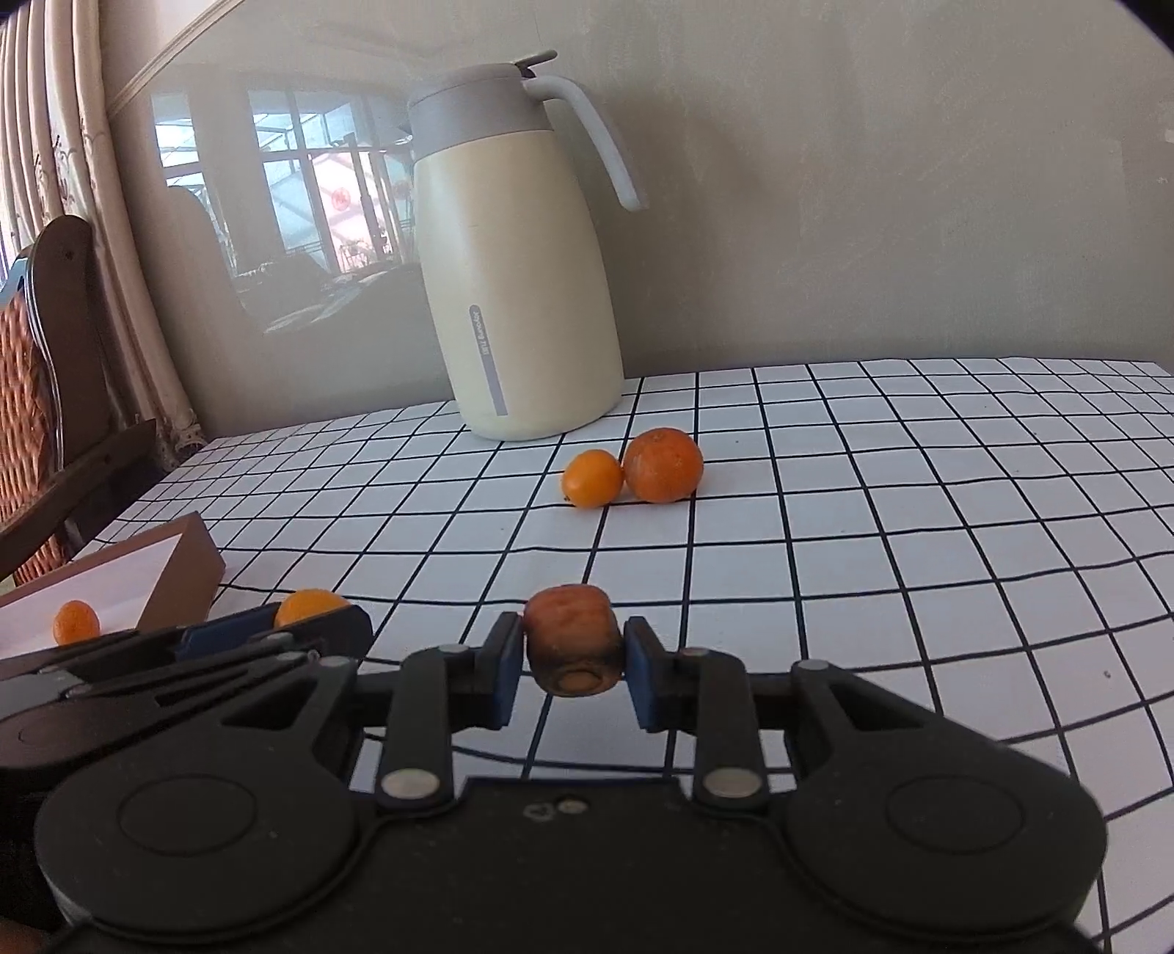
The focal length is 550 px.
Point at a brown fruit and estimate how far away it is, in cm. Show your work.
Location: (571, 638)
Endpoints: (567, 585), (580, 697)
Size in the image = sqrt((580 - 567)**2 + (697 - 585)**2) = 113 px
True size ~ 2.9 cm
Distance = focal length * true size / size in the image = 550 * 2.9 / 113 = 14.1 cm
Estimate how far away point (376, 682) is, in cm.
8.8
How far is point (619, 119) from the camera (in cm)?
37.7
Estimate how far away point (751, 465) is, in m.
0.308
